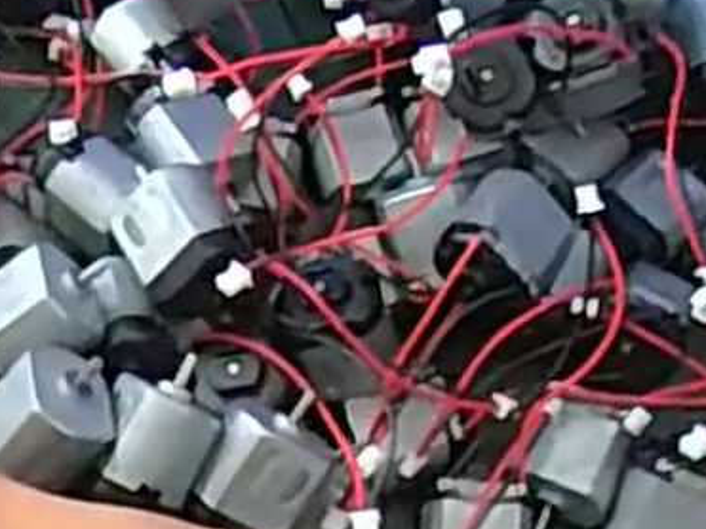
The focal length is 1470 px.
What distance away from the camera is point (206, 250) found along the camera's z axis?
24.3cm

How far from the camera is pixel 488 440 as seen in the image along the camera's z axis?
0.259 metres

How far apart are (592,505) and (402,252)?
5.7 centimetres

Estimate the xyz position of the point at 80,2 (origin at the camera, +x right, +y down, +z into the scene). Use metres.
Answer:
(-0.055, -0.053, 0.297)

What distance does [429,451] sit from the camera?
0.259 meters

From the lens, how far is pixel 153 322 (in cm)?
24.8

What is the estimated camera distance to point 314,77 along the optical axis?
28.3cm

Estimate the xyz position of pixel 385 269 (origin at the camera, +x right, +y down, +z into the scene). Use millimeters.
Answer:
(6, 1, 270)

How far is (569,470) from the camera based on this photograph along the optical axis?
0.259 meters

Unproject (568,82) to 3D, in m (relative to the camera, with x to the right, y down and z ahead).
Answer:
(0.037, -0.031, 0.253)

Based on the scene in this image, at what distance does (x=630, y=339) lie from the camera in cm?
26.4

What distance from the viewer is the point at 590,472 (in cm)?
25.9

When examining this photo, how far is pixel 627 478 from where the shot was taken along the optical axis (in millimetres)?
259
